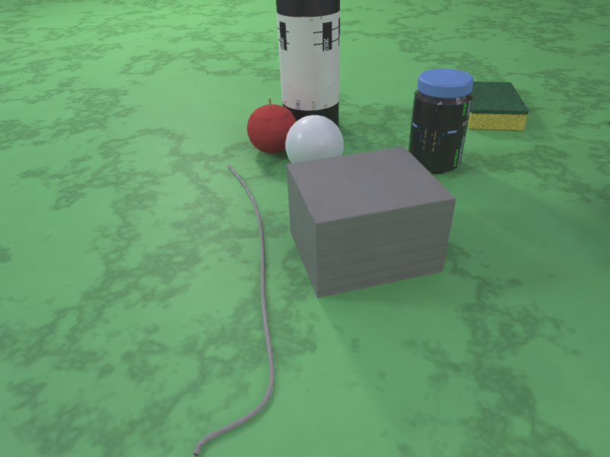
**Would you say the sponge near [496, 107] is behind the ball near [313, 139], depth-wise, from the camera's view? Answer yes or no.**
yes

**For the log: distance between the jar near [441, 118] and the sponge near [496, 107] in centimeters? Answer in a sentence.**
As the crow flies, the jar near [441, 118] to the sponge near [496, 107] is 16.8 centimetres.

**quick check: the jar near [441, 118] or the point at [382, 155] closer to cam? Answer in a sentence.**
Of the jar near [441, 118] and the point at [382, 155], the camera is closer to the point at [382, 155].

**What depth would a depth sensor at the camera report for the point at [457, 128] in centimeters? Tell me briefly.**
The scene depth at the point at [457, 128] is 49.3 centimetres.

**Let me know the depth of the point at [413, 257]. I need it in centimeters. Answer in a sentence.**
The estimated depth of the point at [413, 257] from the camera is 37.5 centimetres.

